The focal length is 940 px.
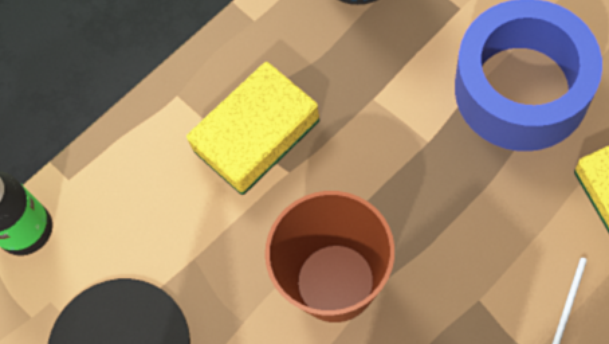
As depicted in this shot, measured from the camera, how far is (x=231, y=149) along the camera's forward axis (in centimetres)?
72.2

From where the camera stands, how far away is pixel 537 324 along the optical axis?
68.3cm

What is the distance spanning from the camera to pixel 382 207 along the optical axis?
72.7 centimetres

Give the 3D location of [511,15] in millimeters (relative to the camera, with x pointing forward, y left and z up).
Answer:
(727, -162, 123)

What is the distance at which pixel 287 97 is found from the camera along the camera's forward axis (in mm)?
735

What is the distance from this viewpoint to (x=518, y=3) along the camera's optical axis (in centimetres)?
73.1

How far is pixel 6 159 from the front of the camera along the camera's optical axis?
1.59 m

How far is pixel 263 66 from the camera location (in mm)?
747

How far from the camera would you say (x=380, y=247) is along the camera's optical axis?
2.171 ft

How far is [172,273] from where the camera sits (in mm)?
722
